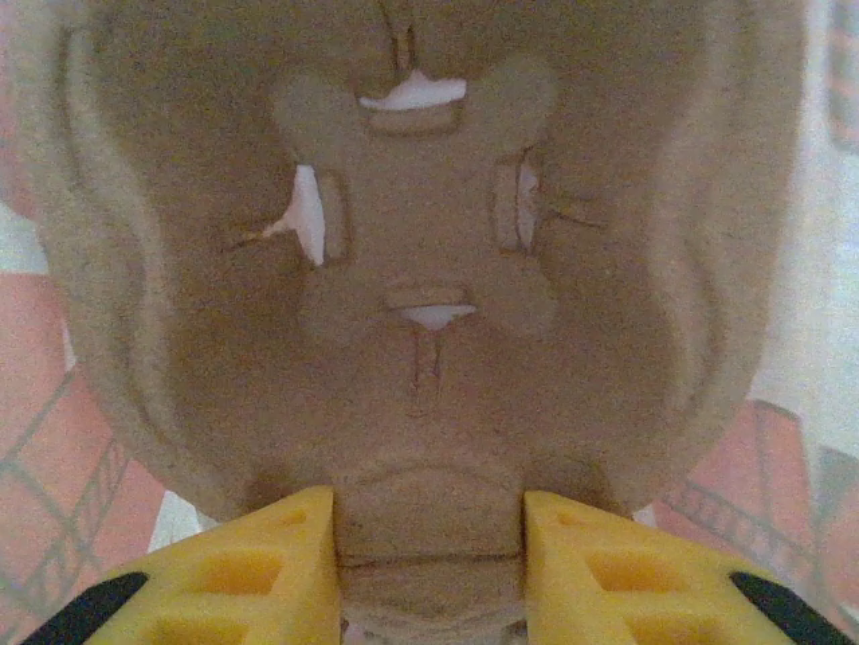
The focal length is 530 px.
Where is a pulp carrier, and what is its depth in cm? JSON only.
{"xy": [430, 269], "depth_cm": 11.8}
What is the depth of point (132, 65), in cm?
8.4
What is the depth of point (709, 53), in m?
0.080
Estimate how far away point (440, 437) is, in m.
0.091
